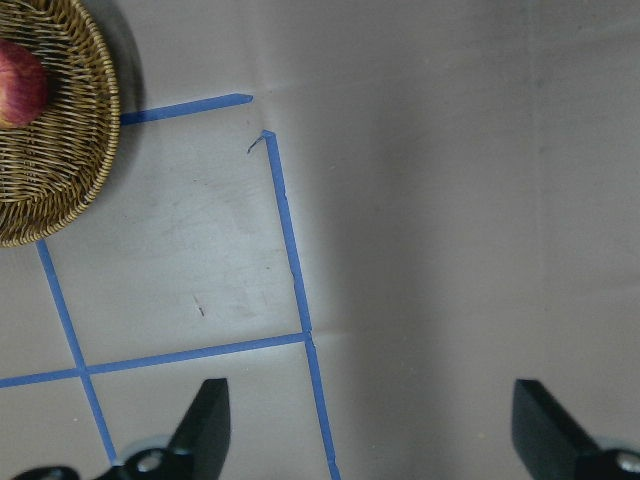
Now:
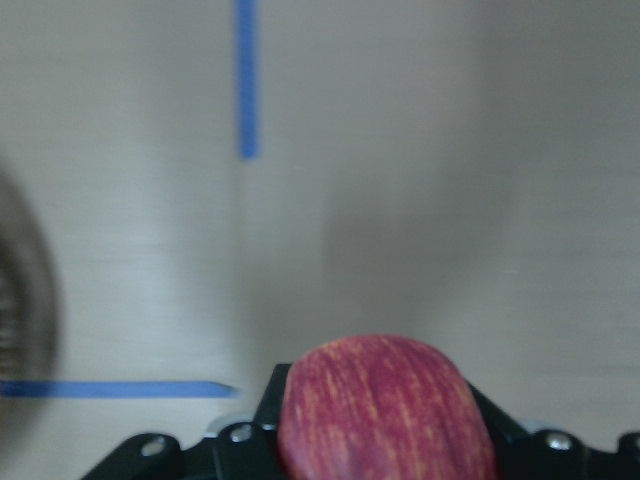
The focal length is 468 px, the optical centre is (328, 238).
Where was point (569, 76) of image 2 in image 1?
out of view
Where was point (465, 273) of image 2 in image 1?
out of view
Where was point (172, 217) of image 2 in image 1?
out of view
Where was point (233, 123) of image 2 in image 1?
out of view
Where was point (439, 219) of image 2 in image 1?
out of view
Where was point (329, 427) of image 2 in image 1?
out of view
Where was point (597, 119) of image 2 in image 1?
out of view
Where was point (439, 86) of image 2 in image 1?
out of view
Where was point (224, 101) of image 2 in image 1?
out of view
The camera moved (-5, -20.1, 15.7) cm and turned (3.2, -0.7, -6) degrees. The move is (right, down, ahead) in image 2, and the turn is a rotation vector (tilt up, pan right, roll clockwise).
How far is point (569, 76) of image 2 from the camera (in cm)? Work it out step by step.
In image 1: out of view, so can't triangulate
Depth by eye ~ 22.3 cm
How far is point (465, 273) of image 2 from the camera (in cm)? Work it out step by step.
In image 1: out of view, so can't triangulate
Depth by eye ~ 24.6 cm
